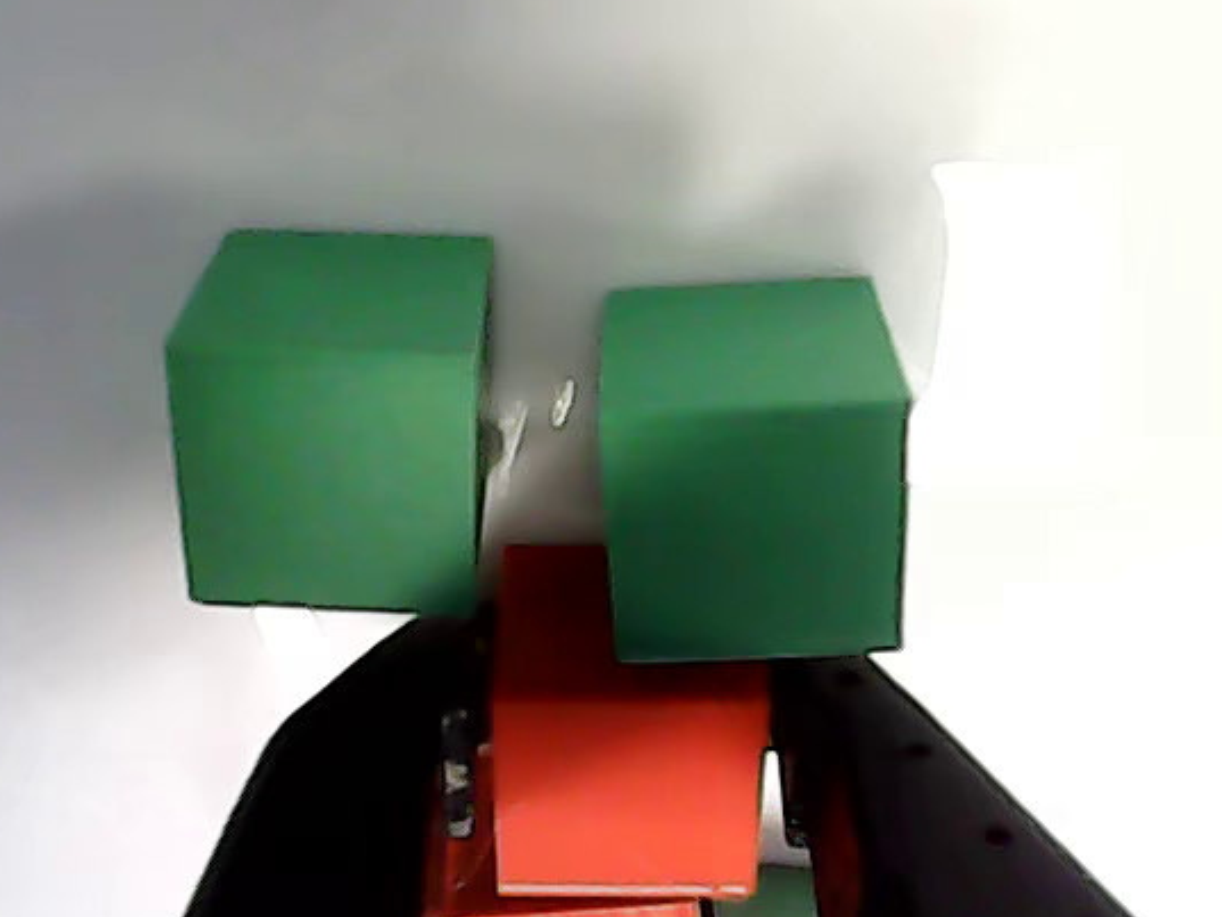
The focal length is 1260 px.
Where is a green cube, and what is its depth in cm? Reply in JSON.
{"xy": [324, 353], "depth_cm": 8.0}
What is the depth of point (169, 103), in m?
0.090
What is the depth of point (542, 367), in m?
0.102
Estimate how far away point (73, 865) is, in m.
0.121
